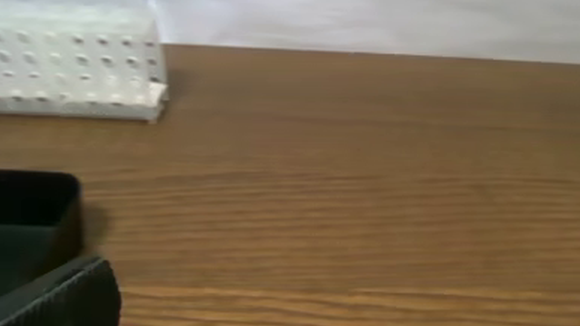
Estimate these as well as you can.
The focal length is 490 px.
How big is the sideways gap from the hand to the white rack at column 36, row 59, and which way?
0.282 m left

Still short of the white rack after the jaws advance 0.4 m straight ahead? Yes or no?
no

